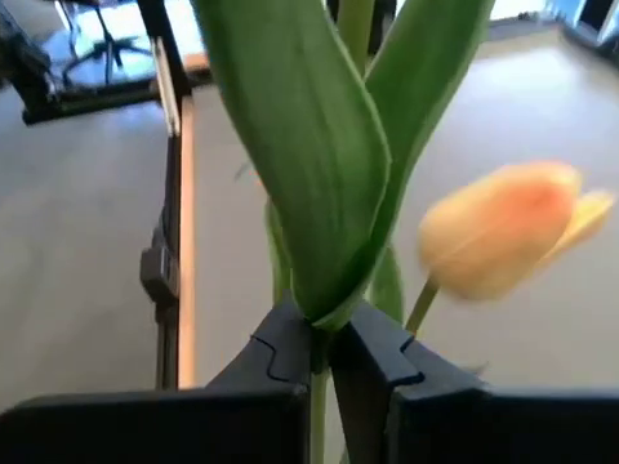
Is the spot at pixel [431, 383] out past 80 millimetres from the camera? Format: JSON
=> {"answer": false}
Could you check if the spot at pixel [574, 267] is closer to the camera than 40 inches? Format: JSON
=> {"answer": true}
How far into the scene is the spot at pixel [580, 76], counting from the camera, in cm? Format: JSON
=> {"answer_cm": 70.6}
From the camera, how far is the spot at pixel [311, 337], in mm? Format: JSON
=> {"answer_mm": 77}
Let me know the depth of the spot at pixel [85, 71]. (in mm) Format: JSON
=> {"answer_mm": 2664}
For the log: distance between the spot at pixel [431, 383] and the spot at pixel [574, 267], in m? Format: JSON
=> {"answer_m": 0.482}
